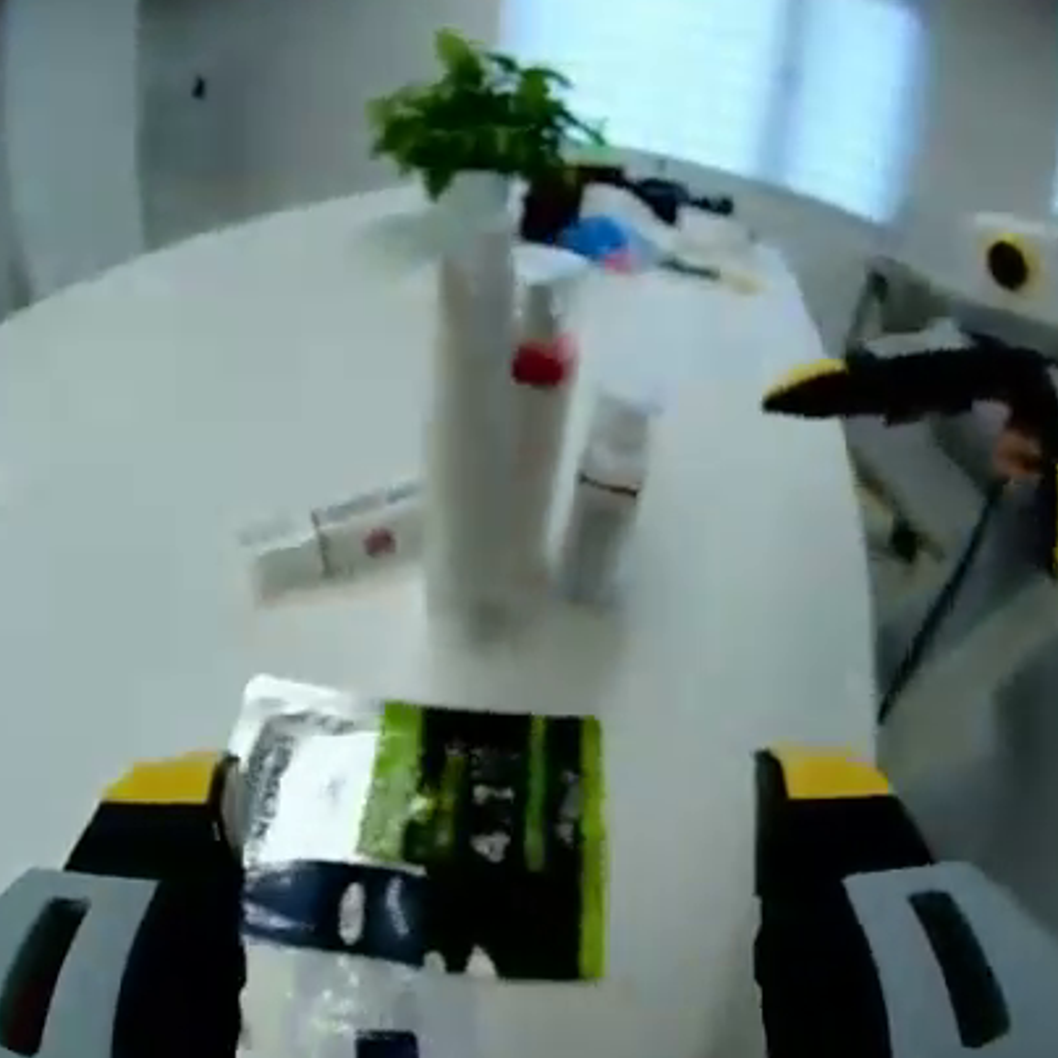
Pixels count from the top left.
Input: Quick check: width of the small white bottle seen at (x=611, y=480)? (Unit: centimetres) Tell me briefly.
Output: The small white bottle seen at (x=611, y=480): about 2.8 cm.
